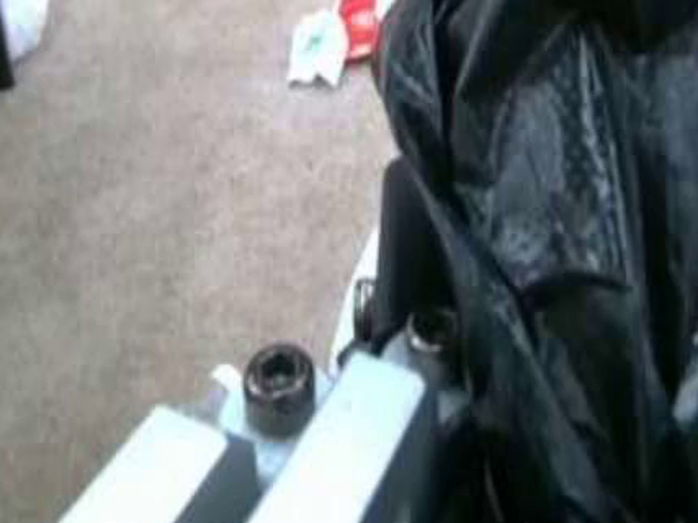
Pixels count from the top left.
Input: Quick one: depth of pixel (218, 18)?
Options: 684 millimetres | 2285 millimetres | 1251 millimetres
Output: 1251 millimetres
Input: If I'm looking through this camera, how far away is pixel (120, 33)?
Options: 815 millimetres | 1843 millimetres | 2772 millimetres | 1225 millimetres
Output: 1225 millimetres
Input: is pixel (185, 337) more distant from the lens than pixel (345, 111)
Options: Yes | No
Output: No
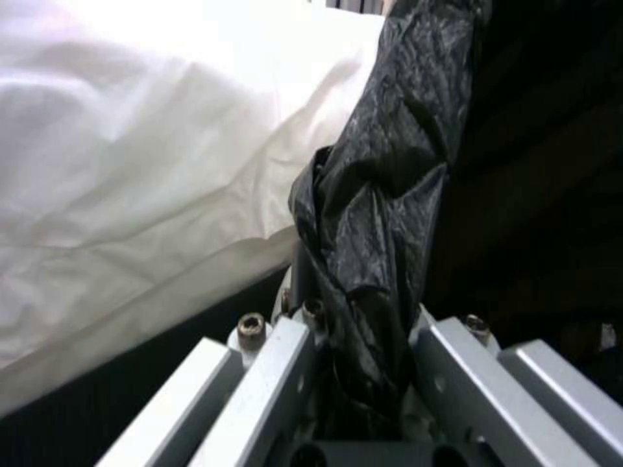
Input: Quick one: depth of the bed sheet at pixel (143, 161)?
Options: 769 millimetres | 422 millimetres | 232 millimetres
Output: 232 millimetres
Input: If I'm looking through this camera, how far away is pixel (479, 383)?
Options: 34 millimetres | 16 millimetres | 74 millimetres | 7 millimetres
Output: 74 millimetres
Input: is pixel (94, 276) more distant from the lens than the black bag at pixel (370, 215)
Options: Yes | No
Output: Yes
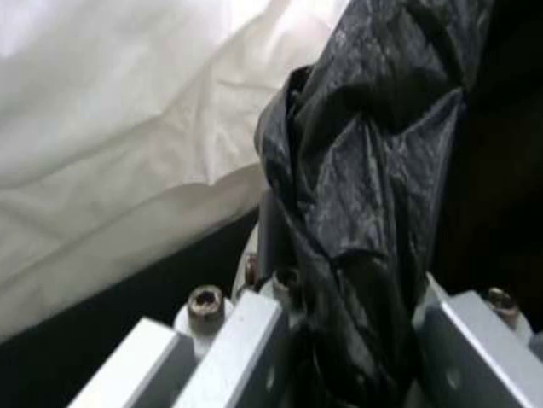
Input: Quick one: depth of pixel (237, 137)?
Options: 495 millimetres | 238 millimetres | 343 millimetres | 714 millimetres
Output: 343 millimetres
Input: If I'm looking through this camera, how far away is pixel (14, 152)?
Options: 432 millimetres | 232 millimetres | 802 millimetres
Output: 232 millimetres
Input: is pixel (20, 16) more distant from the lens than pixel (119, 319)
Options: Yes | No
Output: No
